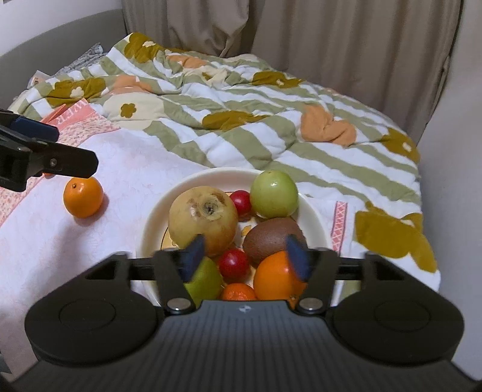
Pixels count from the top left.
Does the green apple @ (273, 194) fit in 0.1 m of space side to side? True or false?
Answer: True
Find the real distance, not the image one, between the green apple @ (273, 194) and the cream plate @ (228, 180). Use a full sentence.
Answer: Measured in 3D, the distance from the green apple @ (273, 194) to the cream plate @ (228, 180) is 0.071 m.
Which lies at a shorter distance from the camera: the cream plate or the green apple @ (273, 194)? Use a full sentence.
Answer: Of the two, the cream plate and the green apple @ (273, 194), the one nearest the camera is the green apple.
